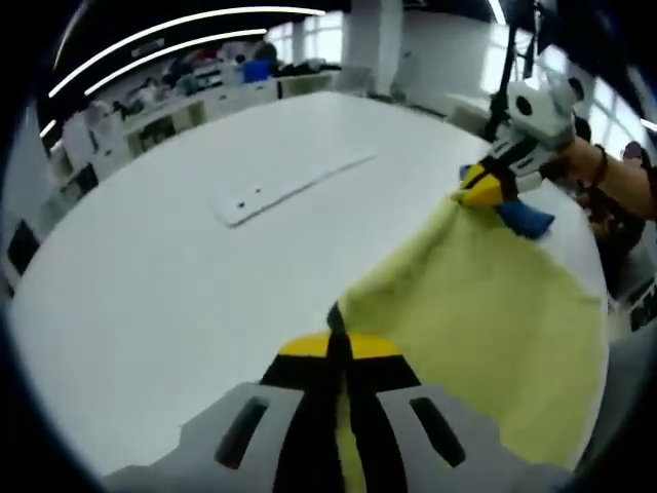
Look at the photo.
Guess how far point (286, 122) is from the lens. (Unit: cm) 51.6
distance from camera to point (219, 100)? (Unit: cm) 145.4
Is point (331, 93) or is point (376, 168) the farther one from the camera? point (331, 93)
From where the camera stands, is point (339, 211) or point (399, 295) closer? point (399, 295)
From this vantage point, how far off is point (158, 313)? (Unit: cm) 15.6
